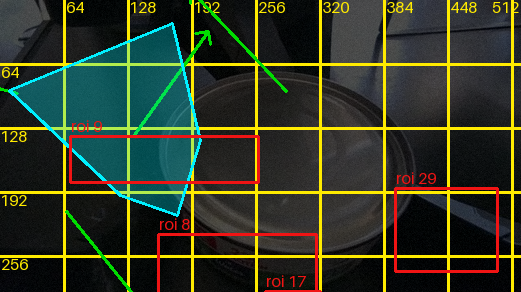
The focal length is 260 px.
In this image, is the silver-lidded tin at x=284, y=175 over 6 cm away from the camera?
Yes

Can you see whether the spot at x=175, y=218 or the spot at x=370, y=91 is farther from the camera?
The spot at x=370, y=91

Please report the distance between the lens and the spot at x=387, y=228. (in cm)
7.1 cm

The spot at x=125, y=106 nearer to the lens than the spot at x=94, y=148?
No

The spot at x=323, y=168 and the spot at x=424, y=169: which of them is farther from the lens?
The spot at x=424, y=169

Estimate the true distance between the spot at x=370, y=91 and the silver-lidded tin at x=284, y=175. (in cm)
12.6 cm

